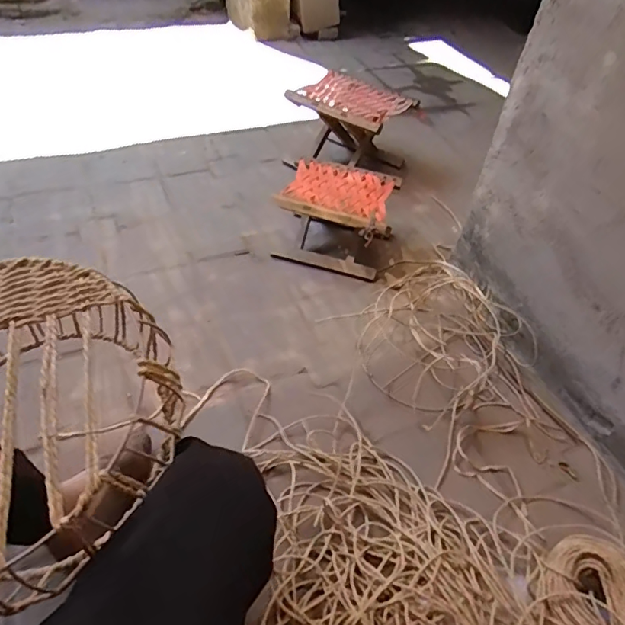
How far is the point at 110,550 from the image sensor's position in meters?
0.377

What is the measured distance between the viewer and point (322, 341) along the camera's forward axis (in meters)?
1.144

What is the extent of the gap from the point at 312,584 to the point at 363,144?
125.4cm

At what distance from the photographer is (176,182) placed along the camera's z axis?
1544 mm

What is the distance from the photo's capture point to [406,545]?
81.4cm

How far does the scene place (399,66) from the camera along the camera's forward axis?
7.832 ft

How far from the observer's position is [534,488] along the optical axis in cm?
93.4

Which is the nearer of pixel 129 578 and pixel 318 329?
pixel 129 578

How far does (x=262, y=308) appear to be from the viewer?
118.4 centimetres

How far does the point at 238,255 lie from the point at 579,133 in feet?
2.689

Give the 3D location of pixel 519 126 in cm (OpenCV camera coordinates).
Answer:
(41.0, -36.8, 99.2)

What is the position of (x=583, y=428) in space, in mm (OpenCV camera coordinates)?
(555, 238, 1024)

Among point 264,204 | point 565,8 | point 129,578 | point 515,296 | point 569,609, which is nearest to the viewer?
point 129,578

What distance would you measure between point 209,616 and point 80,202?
4.526 feet

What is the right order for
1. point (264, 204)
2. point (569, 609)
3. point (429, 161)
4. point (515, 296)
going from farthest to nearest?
point (429, 161) > point (264, 204) > point (515, 296) > point (569, 609)

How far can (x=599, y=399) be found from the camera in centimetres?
98.7

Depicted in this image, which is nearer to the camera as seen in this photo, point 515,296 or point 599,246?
point 599,246

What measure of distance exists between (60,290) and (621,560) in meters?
0.841

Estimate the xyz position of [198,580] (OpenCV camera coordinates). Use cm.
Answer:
(-8.3, 19.6, 36.6)

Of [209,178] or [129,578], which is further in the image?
[209,178]

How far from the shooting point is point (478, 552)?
0.826 meters

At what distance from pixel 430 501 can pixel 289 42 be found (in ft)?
7.576

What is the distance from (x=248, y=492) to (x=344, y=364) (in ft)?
2.322
